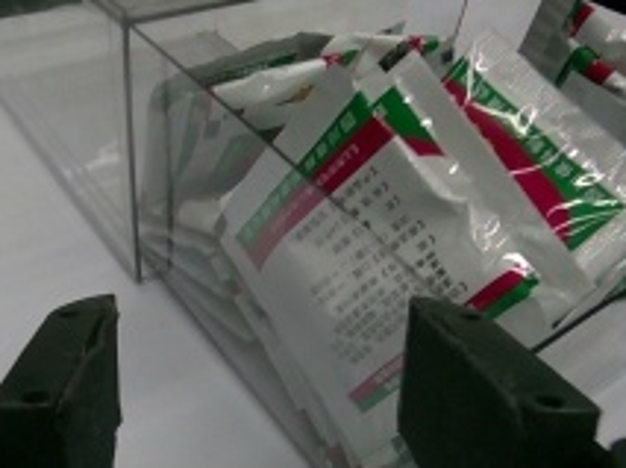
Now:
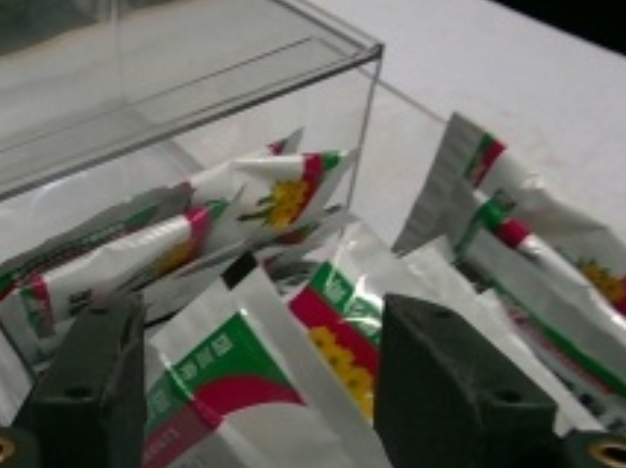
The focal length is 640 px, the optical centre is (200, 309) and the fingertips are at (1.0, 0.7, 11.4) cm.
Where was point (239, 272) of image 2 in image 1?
[393, 58]
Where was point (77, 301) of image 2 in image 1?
[236, 113]
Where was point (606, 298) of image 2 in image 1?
out of view
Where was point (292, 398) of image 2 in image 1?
[434, 151]
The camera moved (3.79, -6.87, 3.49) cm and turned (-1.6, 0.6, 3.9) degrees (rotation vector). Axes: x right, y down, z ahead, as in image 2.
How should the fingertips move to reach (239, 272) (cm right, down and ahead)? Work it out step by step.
Match in image 1: (393, 58)
Lens distortion: small
Without the rotation = (393, 58) rotated by (1.6, -0.6, -3.9) degrees = (370, 25)
Parallax in y = 25 − 272 = -247 px
Pixels from centre = 25 − 309 = -284 px
Depth = (focal length × move down − pixels from centre × move ahead) / parallax = (640 × (-6.87) − (-284) × 3.49) / (-247) = (-4396.8 − (-991.16)) / (-247) = -3405.64 / (-247) = 13.8 cm
Right of the camera = (x − centre x) × depth / focal length = (239 − 200) × 13.8 / 640 = 0.8 cm
Down from the camera = (y − centre y) × depth / focal length = (272 − 309) × 13.8 / 640 = -0.8 cm
Offset = (right, down, depth) − fingertips = (0.8, -0.8, 13.8) − (1.0, 0.7, 11.4) = (-0.2, -1.5, 2.4) cm
Would the fingertips close on that exact spot? no
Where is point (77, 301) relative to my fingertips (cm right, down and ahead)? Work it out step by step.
Match in image 1: (236, 113)
Lens distortion: small
Without the rotation = (236, 113) rotated by (1.6, -0.6, -3.9) degrees = (215, 92)
Parallax in y = 92 − 301 = -209 px
Pixels from centre = 92 − 309 = -217 px
Depth = (focal length × move down − pixels from centre × move ahead) / parallax = (640 × (-6.87) − (-217) × 3.49) / (-209) = (-4396.8 − (-757.33)) / (-209) = -3639.47 / (-209) = 17.4 cm
Right of the camera = (x − centre x) × depth / focal length = (77 − 200) × 17.4 / 640 = -3.3 cm
Down from the camera = (y − centre y) × depth / focal length = (301 − 309) × 17.4 / 640 = -0.2 cm
Offset = (right, down, depth) − fingertips = (-3.3, -0.2, 17.4) − (1.0, 0.7, 11.4) = (-4.3, -0.9, 6.0) cm
Would the fingertips close on that exact spot? no
